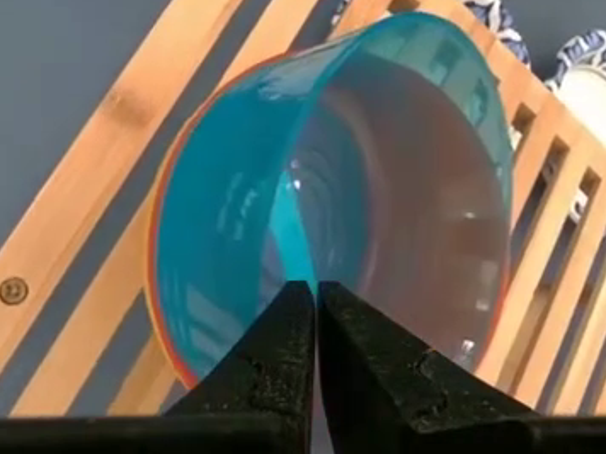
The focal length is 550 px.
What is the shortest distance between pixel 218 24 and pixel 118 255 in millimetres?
92

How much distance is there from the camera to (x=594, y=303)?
0.300 m

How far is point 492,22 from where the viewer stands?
1.508 feet

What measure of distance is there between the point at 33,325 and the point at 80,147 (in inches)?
2.44

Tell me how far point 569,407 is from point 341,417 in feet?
0.819

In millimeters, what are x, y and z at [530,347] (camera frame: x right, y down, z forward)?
(112, 60, 283)

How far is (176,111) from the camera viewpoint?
0.664 ft

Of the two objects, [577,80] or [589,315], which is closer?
[589,315]

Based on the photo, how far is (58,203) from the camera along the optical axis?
0.173 meters

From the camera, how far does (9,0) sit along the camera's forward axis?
32.4 cm

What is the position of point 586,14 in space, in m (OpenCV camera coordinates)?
(0.285, -0.216, 0.570)

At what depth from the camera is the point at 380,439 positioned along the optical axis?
68mm

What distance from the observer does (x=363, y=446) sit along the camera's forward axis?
0.076 m

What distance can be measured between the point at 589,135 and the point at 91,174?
0.825 feet

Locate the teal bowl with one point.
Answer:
(397,191)

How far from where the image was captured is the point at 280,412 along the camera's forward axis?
0.195ft

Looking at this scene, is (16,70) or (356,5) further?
(16,70)

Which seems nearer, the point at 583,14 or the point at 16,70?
the point at 16,70
